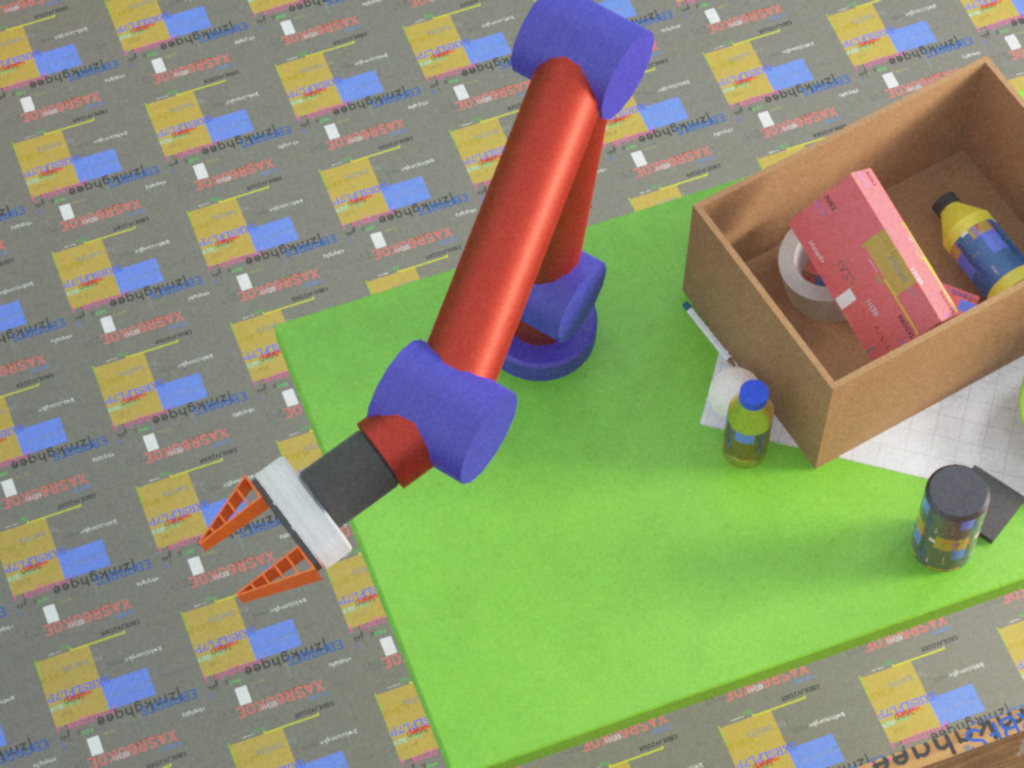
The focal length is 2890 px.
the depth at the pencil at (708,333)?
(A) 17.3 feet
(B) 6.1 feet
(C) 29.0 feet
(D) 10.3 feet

(D)

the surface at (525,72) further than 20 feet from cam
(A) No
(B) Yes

(A)

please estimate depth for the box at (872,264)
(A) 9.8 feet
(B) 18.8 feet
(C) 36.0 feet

(A)

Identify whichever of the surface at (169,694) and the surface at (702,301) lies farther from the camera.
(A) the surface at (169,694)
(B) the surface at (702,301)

(A)

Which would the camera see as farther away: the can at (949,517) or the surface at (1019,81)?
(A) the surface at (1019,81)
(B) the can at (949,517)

(A)

